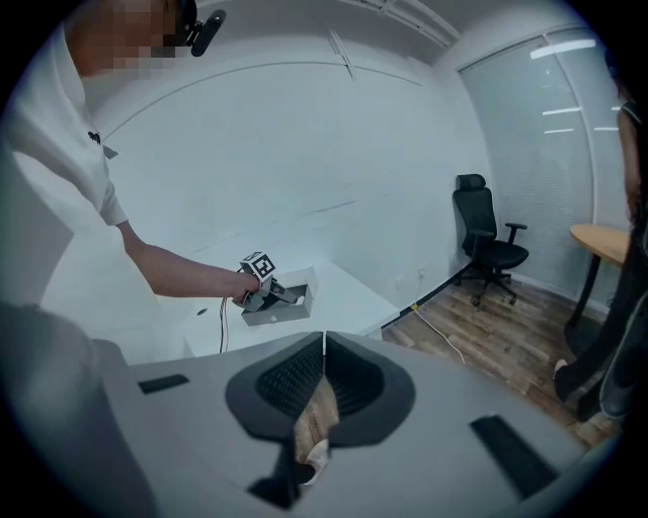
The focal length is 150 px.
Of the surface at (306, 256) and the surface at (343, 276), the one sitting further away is the surface at (306, 256).
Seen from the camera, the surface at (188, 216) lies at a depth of 63 centimeters.
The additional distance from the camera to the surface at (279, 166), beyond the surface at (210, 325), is 20 centimeters.
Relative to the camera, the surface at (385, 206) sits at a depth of 95 centimeters.
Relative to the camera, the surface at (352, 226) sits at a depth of 91 centimeters.
